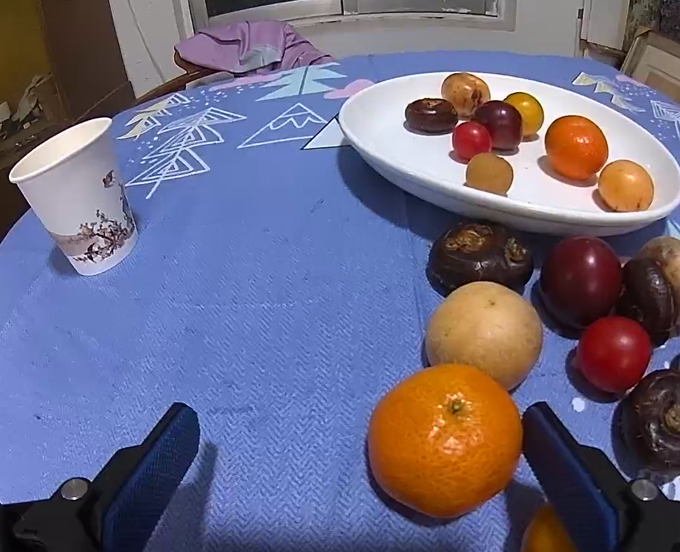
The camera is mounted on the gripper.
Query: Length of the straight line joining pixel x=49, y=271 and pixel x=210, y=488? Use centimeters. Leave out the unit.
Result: 20.6
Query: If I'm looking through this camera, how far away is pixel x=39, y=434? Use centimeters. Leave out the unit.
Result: 13.2
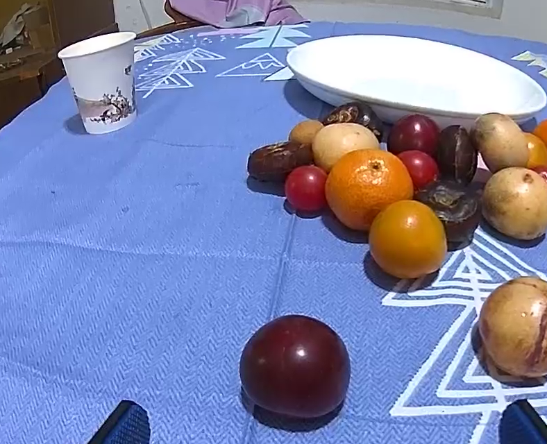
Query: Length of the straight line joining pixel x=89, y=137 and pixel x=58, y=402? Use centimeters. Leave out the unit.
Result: 27.3
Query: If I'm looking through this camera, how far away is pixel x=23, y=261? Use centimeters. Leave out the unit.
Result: 22.9
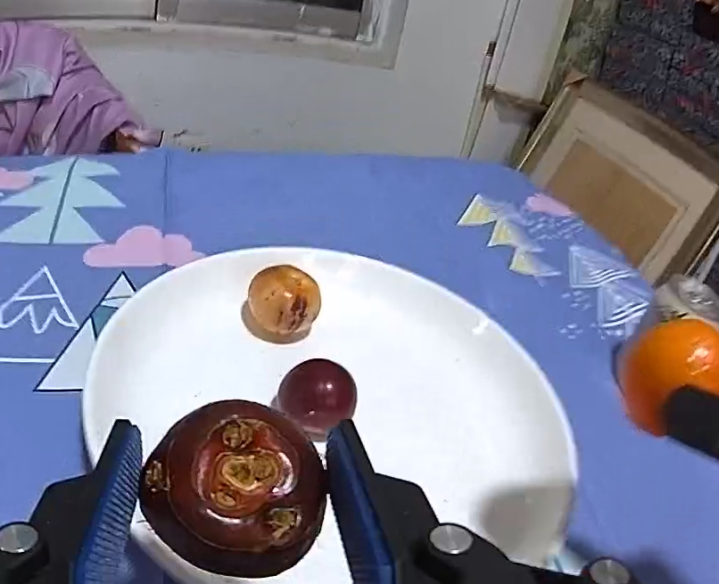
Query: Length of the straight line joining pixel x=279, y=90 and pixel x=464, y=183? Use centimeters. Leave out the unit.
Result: 83.7
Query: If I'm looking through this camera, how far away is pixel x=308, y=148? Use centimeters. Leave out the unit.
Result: 141.7
